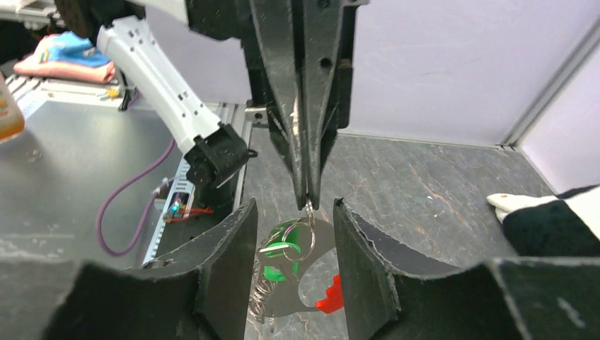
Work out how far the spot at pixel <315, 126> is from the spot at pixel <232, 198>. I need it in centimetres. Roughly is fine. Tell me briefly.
~41 cm
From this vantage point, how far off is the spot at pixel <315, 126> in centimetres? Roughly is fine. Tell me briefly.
Approximately 17 cm.
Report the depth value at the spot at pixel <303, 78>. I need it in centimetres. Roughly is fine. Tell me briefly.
About 18 cm.
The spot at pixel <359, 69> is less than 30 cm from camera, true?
No
